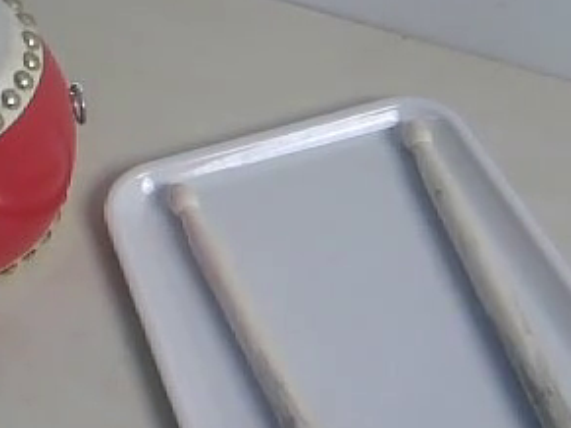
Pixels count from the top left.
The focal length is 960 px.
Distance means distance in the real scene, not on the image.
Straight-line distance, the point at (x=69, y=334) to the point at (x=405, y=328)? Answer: 0.15 metres
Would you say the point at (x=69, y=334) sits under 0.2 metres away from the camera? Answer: no
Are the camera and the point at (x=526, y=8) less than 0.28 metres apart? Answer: no
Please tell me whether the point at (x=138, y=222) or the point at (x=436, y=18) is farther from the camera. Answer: the point at (x=436, y=18)
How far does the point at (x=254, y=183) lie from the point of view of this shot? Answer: 0.50 metres
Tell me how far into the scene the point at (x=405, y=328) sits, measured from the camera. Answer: 0.45 metres
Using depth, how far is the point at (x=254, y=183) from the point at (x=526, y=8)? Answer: 0.17 metres
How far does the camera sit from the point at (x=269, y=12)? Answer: 0.58 metres
